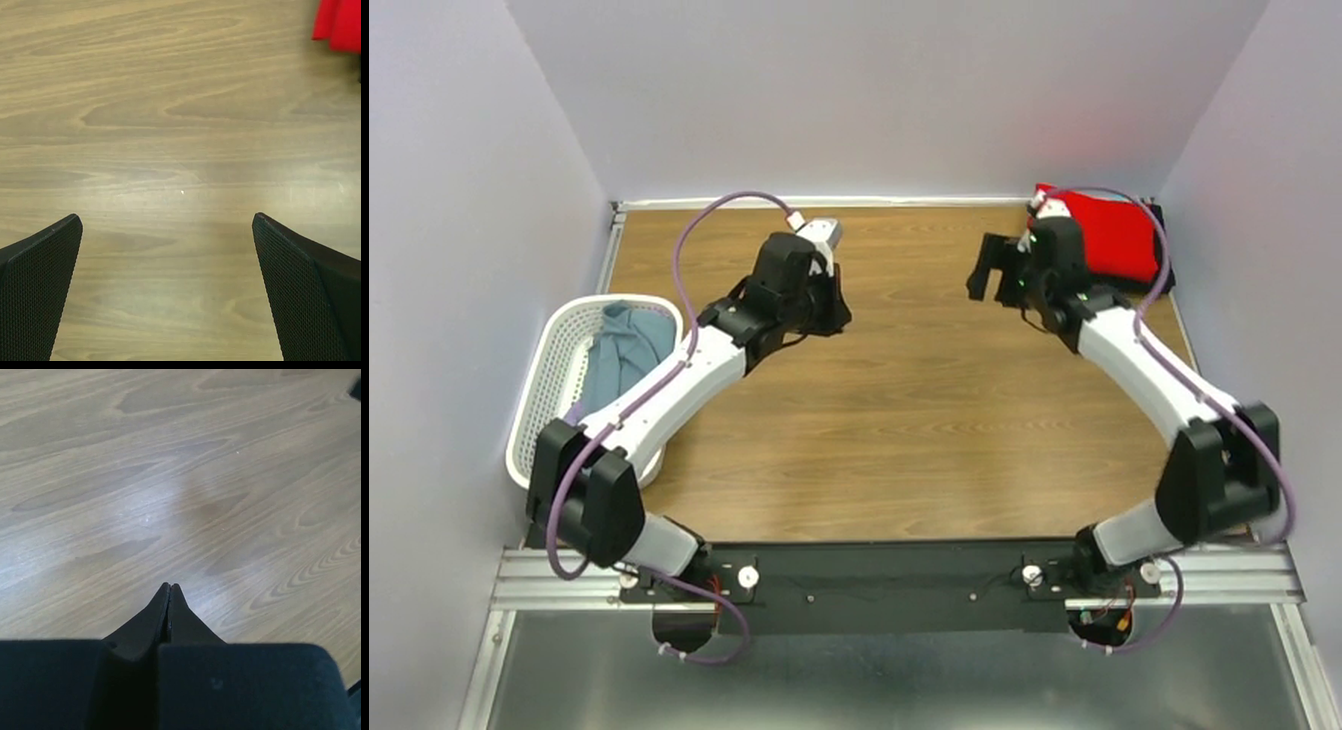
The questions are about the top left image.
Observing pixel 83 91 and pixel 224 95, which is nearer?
pixel 224 95

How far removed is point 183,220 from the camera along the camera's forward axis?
32.0cm

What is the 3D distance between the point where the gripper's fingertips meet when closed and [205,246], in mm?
173

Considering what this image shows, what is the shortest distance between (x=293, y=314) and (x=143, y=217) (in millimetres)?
243

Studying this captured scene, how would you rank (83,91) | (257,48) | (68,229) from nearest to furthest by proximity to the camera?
(68,229)
(257,48)
(83,91)

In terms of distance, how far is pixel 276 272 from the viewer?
0.118m

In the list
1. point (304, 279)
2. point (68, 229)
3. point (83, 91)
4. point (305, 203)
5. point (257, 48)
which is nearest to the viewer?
point (304, 279)

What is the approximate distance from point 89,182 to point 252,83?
0.216 meters

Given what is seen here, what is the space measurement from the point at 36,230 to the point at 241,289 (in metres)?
0.255

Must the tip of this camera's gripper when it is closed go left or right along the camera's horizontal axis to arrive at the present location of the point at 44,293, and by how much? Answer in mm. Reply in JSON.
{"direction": "left", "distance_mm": 43}

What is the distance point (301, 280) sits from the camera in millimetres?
94

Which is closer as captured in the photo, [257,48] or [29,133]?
[257,48]

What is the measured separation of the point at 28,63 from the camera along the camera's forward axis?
15.27 inches

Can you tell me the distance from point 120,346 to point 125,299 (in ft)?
0.175

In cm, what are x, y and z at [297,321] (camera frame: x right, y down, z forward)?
(3.9, 4.7, 9.7)

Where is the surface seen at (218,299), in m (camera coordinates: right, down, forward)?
(0.039, 0.123, 0.304)

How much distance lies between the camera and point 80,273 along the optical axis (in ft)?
1.131

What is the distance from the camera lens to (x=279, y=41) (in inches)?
12.21

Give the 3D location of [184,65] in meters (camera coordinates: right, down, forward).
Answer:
(0.005, -0.130, 0.334)

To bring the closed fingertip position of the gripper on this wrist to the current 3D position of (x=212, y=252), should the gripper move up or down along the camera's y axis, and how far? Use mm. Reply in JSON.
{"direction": "down", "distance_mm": 55}

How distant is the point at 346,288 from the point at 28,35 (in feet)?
1.515

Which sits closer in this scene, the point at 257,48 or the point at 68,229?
the point at 68,229

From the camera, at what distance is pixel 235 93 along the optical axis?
1.040ft

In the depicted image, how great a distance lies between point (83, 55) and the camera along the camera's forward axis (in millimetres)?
368

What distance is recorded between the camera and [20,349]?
93 millimetres

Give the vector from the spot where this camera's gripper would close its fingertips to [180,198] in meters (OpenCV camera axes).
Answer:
(0.007, -0.001, 0.173)

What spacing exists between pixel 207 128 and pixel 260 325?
0.688ft
